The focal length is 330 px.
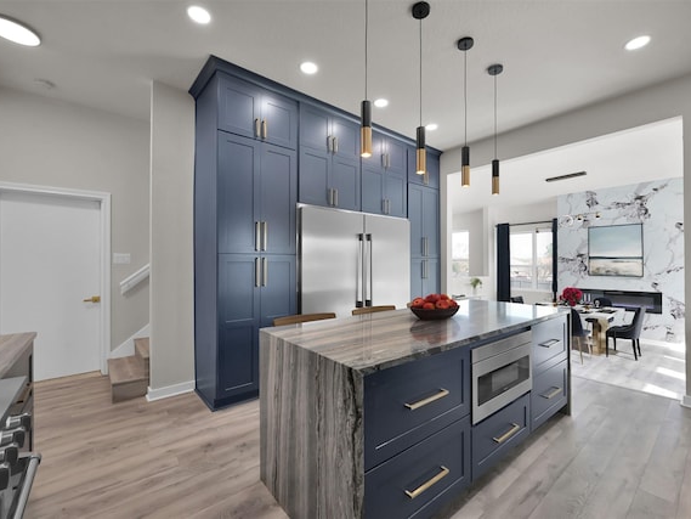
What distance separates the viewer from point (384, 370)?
4.15ft

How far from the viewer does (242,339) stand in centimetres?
293

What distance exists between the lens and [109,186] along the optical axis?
12.3 ft

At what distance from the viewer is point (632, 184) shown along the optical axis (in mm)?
5915

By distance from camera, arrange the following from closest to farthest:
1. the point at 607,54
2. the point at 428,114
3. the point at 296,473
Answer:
1. the point at 296,473
2. the point at 607,54
3. the point at 428,114

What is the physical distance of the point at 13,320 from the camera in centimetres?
332

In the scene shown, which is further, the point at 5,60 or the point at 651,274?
the point at 651,274

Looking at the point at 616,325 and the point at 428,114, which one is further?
the point at 616,325

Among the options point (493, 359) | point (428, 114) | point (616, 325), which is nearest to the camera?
point (493, 359)

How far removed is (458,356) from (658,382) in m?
3.47

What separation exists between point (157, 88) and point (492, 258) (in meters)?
8.28

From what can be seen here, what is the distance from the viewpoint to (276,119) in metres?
3.17

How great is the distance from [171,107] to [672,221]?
300 inches

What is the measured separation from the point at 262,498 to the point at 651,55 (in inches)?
164

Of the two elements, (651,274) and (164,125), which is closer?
(164,125)

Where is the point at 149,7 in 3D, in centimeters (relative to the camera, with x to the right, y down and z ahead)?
(-127, -164, 221)

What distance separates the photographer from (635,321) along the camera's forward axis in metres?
4.49

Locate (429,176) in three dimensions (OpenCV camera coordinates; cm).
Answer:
(122, -119, 478)

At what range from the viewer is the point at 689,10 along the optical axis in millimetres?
2151

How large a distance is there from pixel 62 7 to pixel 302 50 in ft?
5.14

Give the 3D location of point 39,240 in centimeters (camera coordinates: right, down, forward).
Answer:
(-309, -20, 345)

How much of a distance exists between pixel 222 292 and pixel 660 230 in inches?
281

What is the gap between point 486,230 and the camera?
8845 millimetres
